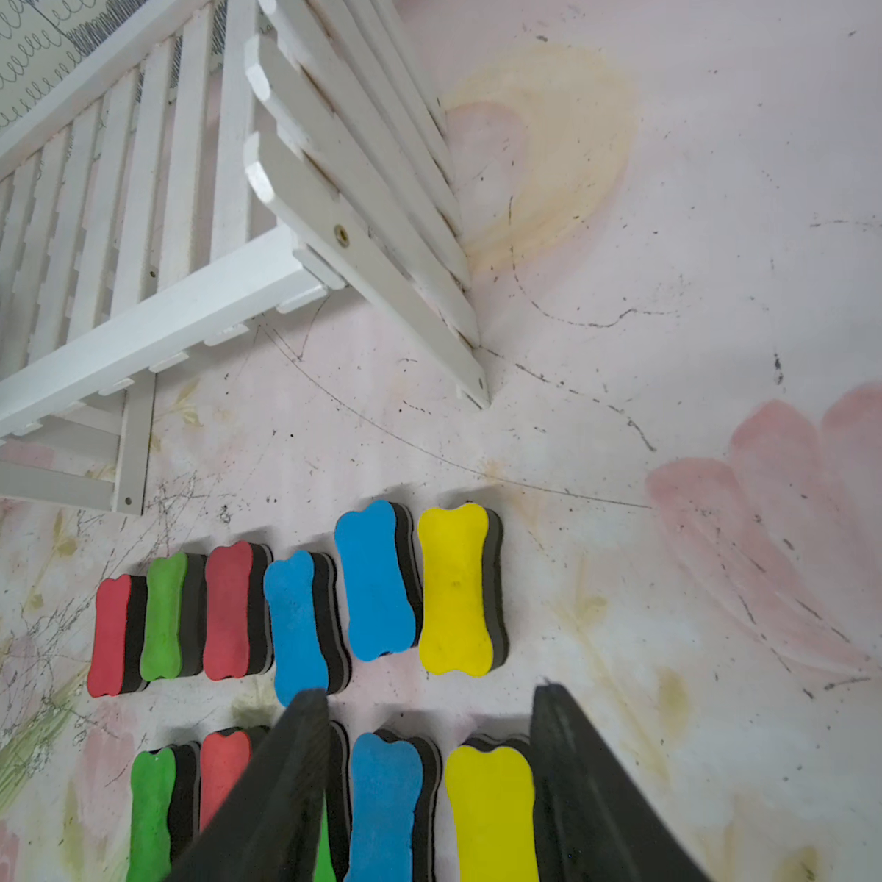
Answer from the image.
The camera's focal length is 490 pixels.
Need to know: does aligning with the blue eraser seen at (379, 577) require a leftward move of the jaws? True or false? True
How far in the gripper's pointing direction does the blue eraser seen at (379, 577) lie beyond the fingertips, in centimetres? 13.1 centimetres
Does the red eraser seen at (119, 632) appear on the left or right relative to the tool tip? Left
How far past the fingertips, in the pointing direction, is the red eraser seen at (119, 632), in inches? 6.9 inches
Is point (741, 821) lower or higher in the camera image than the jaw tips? Lower
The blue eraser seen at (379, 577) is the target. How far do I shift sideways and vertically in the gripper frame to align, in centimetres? Left: 2.4 centimetres and down: 8.6 centimetres
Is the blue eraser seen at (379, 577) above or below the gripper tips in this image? Above
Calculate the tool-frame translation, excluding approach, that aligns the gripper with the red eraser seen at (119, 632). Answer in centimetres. Left: 20.5 centimetres and down: 17.2 centimetres
